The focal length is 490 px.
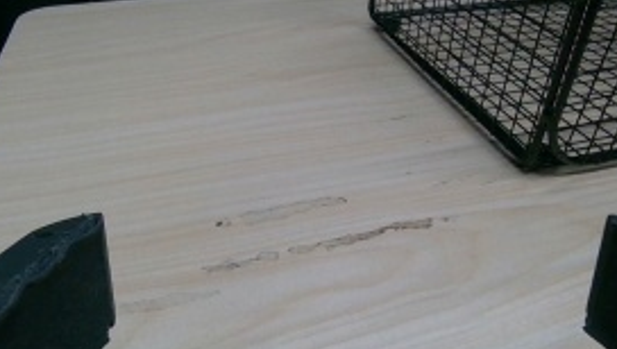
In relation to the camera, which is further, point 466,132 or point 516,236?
point 466,132

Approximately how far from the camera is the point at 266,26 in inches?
15.37

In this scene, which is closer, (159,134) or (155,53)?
(159,134)

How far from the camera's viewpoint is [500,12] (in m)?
0.408

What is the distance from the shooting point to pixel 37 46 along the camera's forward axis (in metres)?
0.369

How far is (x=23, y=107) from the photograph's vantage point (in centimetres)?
29.3

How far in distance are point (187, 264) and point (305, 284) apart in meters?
0.047

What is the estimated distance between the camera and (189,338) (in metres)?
0.162

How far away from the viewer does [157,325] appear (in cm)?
16.6

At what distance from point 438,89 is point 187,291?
0.199 meters

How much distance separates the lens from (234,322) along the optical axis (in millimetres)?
167

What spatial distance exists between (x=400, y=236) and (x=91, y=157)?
0.159 meters

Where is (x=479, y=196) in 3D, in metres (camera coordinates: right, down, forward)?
(0.076, 0.010, 0.220)

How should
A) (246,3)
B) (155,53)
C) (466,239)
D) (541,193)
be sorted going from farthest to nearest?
(246,3) → (155,53) → (541,193) → (466,239)

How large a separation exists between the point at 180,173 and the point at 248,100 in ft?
0.250

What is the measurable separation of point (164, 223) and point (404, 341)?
111mm

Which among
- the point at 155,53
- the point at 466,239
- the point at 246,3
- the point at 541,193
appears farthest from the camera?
the point at 246,3

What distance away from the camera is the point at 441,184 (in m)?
0.227

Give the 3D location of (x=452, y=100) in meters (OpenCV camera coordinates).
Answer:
(0.084, -0.043, 0.292)

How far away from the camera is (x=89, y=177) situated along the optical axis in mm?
236

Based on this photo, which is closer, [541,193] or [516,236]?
[516,236]

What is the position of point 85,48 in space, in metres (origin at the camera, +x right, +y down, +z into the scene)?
(-0.163, -0.092, 0.362)

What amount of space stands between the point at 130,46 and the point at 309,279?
26.2 centimetres
